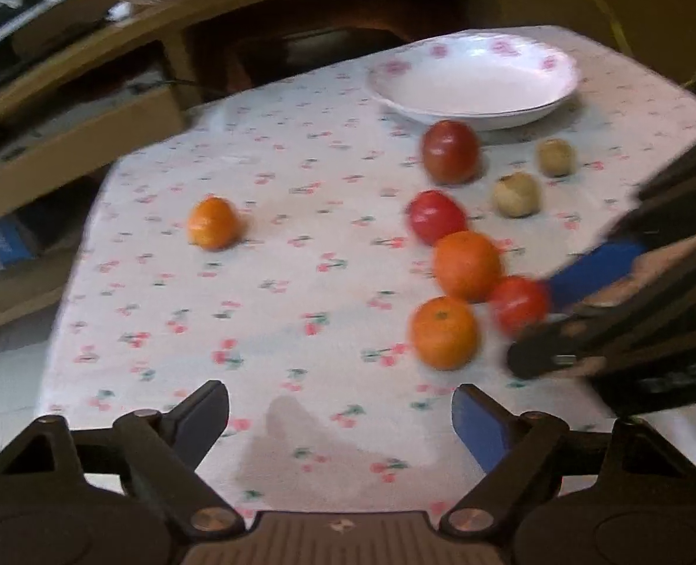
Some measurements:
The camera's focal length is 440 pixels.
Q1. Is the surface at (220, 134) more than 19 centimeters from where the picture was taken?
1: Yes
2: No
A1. 1

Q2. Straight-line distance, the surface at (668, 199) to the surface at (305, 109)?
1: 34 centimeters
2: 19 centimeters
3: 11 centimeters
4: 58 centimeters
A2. 1

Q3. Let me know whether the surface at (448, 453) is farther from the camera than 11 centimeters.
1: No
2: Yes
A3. 2

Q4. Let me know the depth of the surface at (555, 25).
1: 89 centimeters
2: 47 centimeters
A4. 2

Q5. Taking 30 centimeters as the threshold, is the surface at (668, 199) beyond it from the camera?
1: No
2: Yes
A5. 1

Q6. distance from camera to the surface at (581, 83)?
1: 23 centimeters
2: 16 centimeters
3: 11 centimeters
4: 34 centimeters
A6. 4

